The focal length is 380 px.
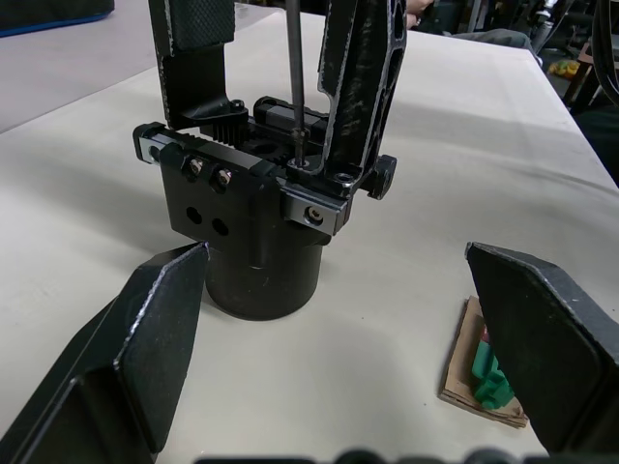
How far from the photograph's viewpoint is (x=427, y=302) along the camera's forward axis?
0.158 metres

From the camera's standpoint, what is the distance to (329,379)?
0.128 meters

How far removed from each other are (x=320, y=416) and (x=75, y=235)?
13.4 cm

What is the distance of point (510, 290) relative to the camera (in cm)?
8.2

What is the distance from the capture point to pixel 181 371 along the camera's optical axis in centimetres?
8.2

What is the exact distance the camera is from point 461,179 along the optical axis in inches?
9.50

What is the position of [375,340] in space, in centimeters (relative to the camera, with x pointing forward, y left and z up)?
(14.2, -2.5, -4.0)

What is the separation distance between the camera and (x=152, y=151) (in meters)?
0.124

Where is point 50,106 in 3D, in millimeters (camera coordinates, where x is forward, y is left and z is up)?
(273, 188, 91)

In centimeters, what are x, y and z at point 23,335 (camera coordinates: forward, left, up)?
(13.2, 10.0, -3.6)

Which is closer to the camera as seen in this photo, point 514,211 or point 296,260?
point 296,260

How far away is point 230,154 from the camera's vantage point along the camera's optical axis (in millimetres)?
109

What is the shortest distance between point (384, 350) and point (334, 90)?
0.093m

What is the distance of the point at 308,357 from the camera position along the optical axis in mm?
135

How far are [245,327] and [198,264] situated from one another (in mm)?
55

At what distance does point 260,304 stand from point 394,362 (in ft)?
0.170

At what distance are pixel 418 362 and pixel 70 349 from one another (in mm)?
111

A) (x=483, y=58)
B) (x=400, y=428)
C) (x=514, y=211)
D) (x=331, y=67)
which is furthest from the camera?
(x=483, y=58)

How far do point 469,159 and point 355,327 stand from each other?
0.176 m

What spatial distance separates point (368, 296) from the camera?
0.158 metres

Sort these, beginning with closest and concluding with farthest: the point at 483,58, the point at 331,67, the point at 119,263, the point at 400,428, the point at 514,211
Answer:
the point at 331,67, the point at 400,428, the point at 119,263, the point at 514,211, the point at 483,58

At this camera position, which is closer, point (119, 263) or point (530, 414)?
point (530, 414)

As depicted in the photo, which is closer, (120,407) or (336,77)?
(120,407)
